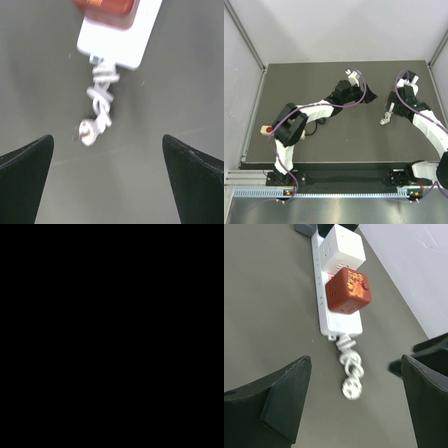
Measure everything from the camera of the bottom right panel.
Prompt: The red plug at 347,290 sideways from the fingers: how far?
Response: 1.2 cm left.

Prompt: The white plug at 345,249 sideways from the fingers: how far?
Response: 1.9 cm left.

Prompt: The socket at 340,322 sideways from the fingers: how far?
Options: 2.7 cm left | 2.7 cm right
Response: 2.7 cm left

